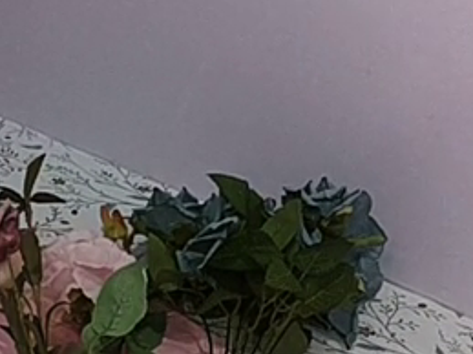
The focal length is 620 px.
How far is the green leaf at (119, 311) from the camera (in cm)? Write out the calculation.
True size ~ 4.3 cm
Opposite edges: (119, 270), (119, 336)
Apparent size = 336 - 270 = 66 px
Depth = focal length * true size / apparent size = 620 * 4.3 / 66 = 40.4 cm
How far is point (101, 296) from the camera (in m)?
0.398
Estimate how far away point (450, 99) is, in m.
0.525
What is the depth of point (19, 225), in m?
0.402
